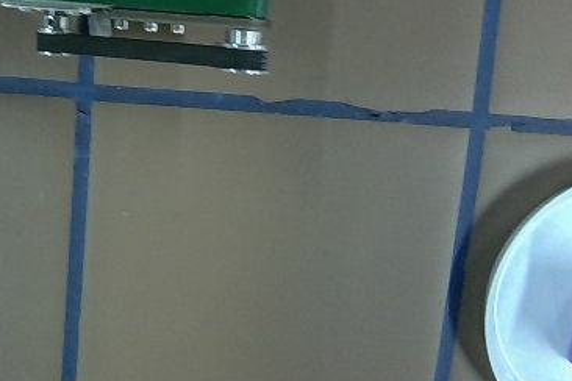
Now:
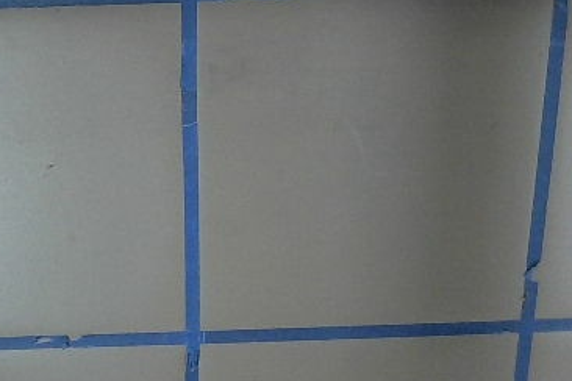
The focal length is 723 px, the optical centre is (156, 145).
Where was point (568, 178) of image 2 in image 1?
[101, 298]
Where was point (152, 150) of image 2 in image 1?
out of view
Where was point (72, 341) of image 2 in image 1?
out of view
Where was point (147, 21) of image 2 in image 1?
out of view
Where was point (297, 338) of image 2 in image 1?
out of view
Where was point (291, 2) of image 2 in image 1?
out of view
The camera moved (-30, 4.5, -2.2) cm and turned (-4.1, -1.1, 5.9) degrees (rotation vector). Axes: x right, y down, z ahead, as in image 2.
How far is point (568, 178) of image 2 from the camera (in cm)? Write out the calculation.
Match in image 1: (101, 298)
Lens distortion: small
Without the rotation = (101, 298) rotated by (4.1, 1.1, -5.9) degrees = (129, 249)
Parallax in x = 129 - 568 = -439 px
Pixels from centre = 129 - 156 = -27 px
Depth = (focal length · move right - pixels from centre · move ahead) / parallax = (723 · (-30) - (-27) · (-2.2)) / (-439) = (-21690 - 59.4) / (-439) = -21749.4 / (-439) = 49.5 cm
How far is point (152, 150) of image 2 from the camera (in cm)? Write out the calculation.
Match in image 1: out of view, so can't triangulate
Depth ≈ 48.6 cm
